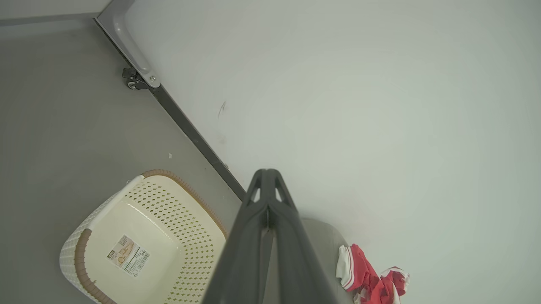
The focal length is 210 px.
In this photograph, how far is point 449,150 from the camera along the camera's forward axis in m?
0.576

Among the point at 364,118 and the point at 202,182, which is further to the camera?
the point at 202,182

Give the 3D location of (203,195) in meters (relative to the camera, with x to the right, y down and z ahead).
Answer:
(-0.222, 0.164, 0.693)

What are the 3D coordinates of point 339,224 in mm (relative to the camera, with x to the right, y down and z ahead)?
(274, 313, 830)

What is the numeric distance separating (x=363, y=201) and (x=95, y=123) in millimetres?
822

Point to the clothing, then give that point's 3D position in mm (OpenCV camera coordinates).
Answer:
[372, 283], at (290, 393, 585)

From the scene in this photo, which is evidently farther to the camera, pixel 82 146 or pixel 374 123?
pixel 374 123

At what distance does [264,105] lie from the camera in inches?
23.76

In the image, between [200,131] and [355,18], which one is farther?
[200,131]

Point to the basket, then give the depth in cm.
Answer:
(139, 236), 46.3 cm

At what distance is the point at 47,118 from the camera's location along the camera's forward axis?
39.0 centimetres

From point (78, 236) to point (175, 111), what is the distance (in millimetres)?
457

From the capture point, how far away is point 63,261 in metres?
0.301

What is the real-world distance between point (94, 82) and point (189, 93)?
22.7 centimetres

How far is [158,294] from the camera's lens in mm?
449

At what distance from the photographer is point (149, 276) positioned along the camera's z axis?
45.2 centimetres

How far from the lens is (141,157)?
545mm

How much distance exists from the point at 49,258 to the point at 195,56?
1.699ft

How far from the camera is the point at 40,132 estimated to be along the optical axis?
374mm
